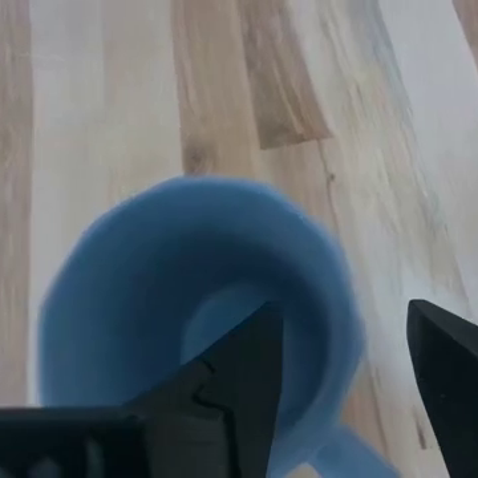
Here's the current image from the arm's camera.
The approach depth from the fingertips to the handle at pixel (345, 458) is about 4.8 cm.
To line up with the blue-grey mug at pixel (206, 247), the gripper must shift left.
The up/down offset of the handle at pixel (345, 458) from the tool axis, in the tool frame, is 10.1 cm down.
